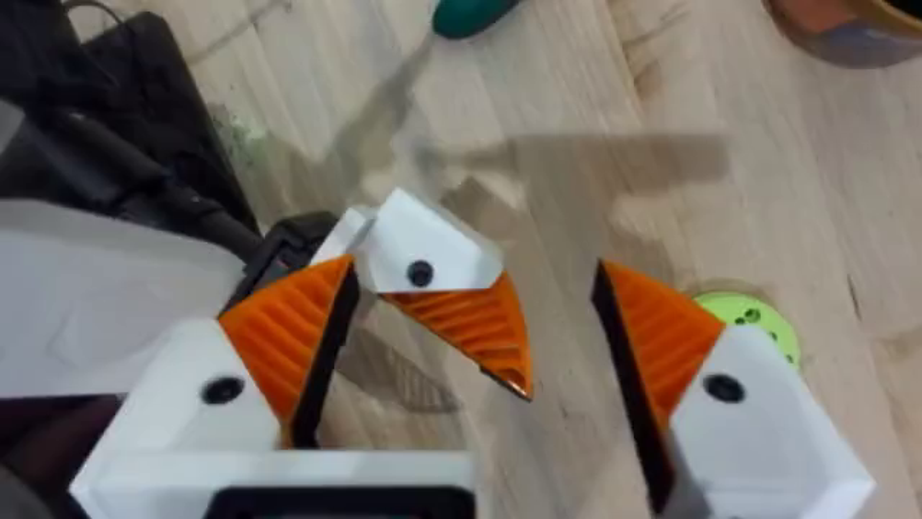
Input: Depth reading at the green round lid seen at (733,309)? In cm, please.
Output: 35.2cm
